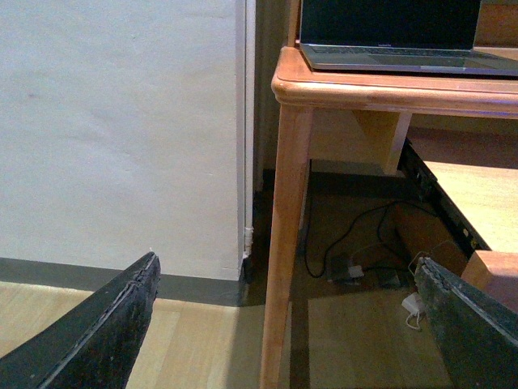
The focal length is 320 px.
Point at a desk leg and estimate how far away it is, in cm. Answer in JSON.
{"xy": [295, 117], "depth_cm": 36.7}
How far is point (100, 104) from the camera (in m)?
0.69
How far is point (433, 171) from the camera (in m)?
0.33
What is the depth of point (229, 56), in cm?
62.7
